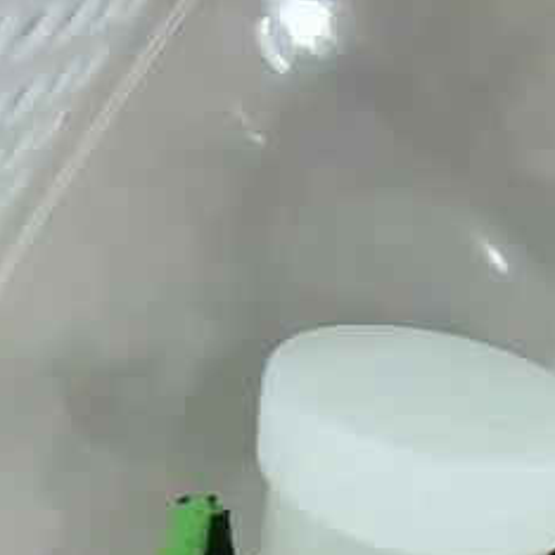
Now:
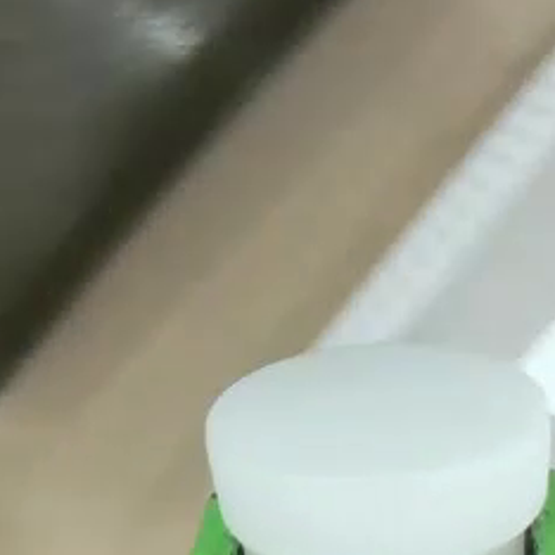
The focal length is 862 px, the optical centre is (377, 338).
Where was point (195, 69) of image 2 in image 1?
out of view
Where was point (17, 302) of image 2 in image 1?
out of view
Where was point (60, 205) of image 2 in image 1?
out of view
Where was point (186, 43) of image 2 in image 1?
out of view
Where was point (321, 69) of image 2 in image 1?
out of view
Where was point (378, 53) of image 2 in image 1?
out of view
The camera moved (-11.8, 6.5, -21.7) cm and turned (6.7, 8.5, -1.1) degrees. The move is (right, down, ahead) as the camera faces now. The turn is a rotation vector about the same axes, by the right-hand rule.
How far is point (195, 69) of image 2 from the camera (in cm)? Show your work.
Same point in image 1: out of view, so can't triangulate
Estimated depth ≈ 32.0 cm
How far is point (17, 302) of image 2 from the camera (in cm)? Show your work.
Same point in image 1: out of view, so can't triangulate
Estimated depth ≈ 34.4 cm
